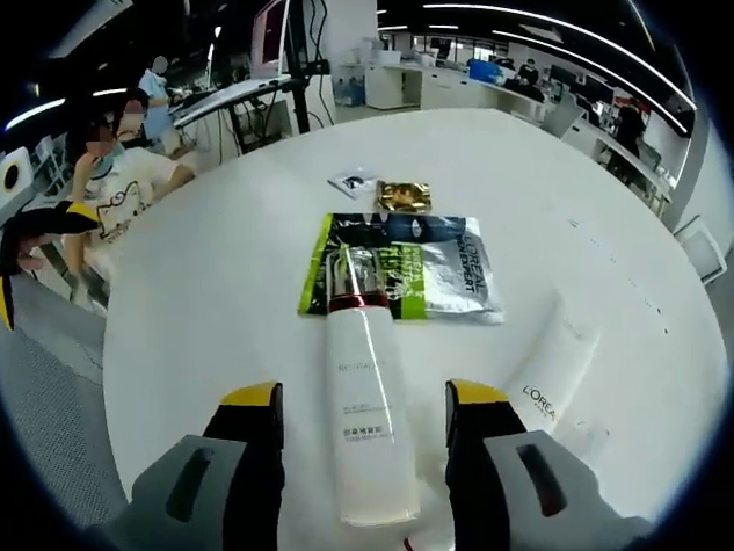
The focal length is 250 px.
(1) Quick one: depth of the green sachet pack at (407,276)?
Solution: approx. 7.7 inches
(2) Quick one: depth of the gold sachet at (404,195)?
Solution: approx. 10.7 inches
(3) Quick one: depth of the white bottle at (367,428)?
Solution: approx. 3.8 inches
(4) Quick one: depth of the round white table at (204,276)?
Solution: approx. 8.3 inches
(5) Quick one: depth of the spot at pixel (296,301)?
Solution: approx. 7.5 inches
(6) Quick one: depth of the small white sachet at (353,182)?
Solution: approx. 11.7 inches
